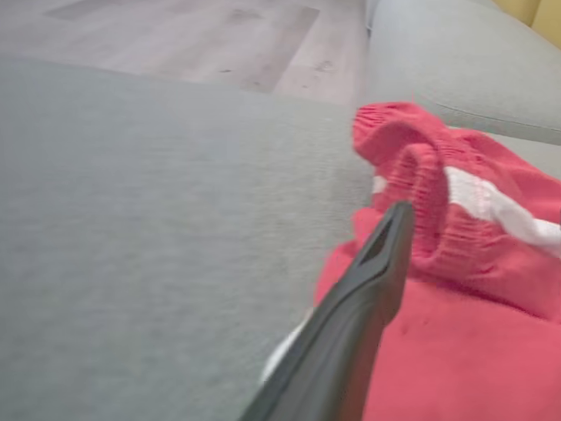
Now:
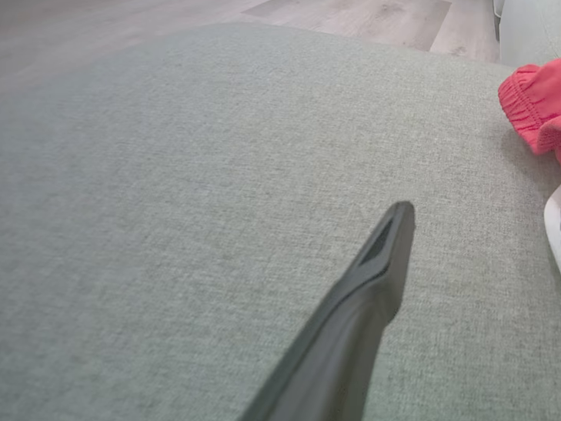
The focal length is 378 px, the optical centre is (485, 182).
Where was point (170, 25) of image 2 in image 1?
out of view
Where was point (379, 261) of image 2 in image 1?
on the gripper
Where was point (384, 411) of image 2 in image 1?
out of view
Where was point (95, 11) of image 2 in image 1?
out of view
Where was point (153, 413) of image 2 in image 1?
out of view
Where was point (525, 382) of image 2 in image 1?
out of view
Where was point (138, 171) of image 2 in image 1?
out of view
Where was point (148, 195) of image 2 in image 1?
out of view
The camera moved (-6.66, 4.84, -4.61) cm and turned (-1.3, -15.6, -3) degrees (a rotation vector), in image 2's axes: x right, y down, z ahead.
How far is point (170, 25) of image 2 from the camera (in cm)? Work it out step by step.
Same point in image 1: out of view, so can't triangulate
Depth by eye ≈ 117.7 cm
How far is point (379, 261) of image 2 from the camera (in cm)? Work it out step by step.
Same point in image 1: it moves with the camera, so can't triangulate
Depth by eye ≈ 8.5 cm
